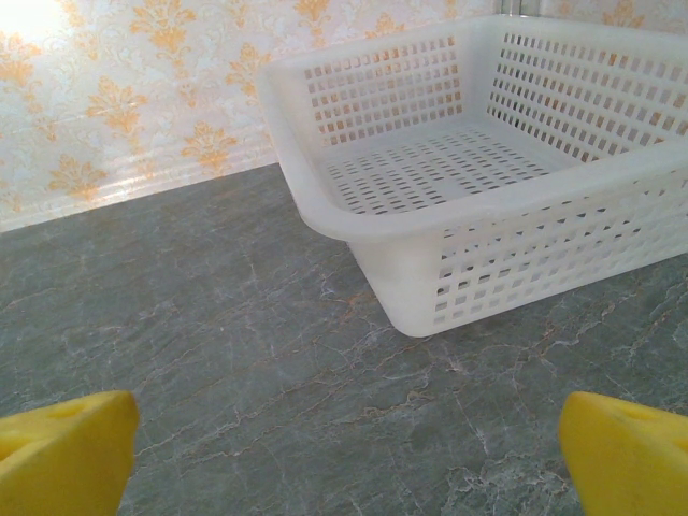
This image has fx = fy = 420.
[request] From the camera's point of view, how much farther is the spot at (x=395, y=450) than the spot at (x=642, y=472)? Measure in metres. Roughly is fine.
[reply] 0.12 m
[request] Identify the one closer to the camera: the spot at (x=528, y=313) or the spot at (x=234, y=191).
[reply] The spot at (x=528, y=313)
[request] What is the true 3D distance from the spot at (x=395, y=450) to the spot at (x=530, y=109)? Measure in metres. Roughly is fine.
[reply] 0.34 m
